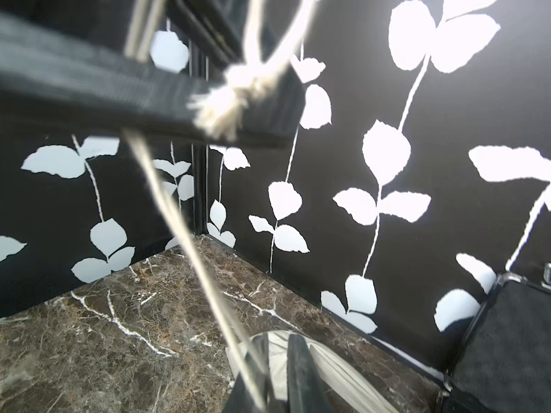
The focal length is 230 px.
Depth reading at the spot at pixel 511,67? ~30.7 cm
Estimate the camera's range to the spot at pixel 440,108. ~36.0 cm
How far are the spot at pixel 165,345 and the spot at pixel 527,224 from each other? ~61.1 cm
